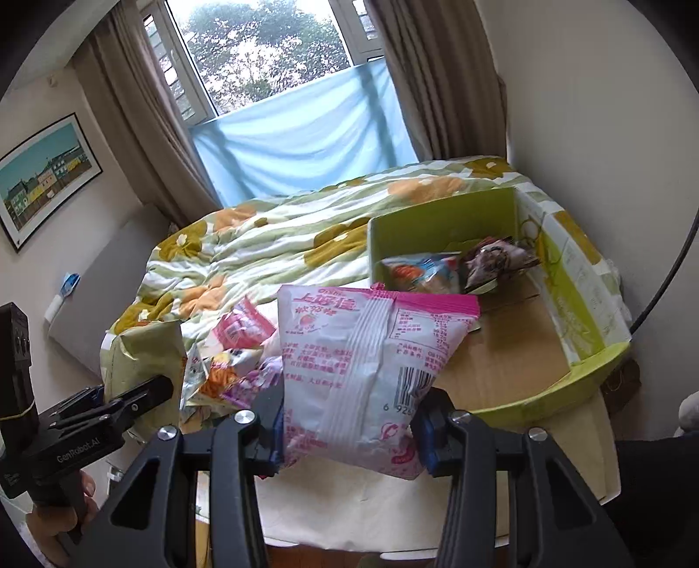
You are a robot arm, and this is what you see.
1. Could you estimate how much farther the surface at column 358, row 103 is from the camera than the surface at column 411, row 319?
a: 186.2 centimeters
b: 39.5 centimeters
c: 111.1 centimeters
d: 66.2 centimeters
c
2. Which is nearer in depth, the surface at column 520, row 264 or the surface at column 297, row 216?
a: the surface at column 297, row 216
b: the surface at column 520, row 264
b
3. Judging by depth only, is the surface at column 408, row 268 nearer to the viewer than the surface at column 207, row 264?
a: Yes
b: No
a
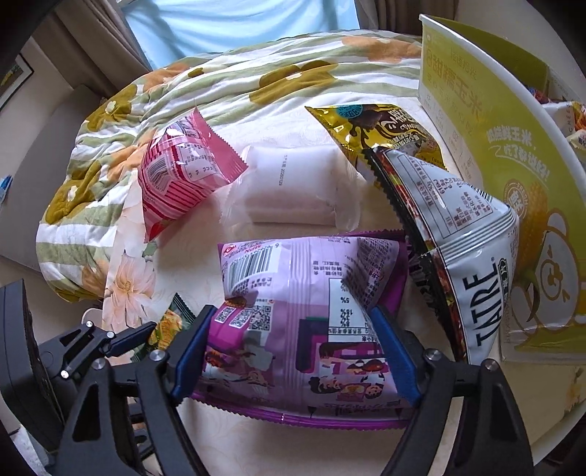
4. Could you estimate how much farther the surface at column 130, row 256 is from the camera than the surface at column 165, row 170?
a: 24.8 centimeters
b: 51.3 centimeters
c: 5.8 centimeters
d: 12.0 centimeters
c
5. Which is nearer in depth, the surface at column 202, row 142 or the surface at column 470, row 233?
a: the surface at column 202, row 142
b: the surface at column 470, row 233
b
6. Judging by depth only, is the surface at column 172, row 146 nearer to the viewer than the surface at column 312, row 274?
a: Yes
b: No
b
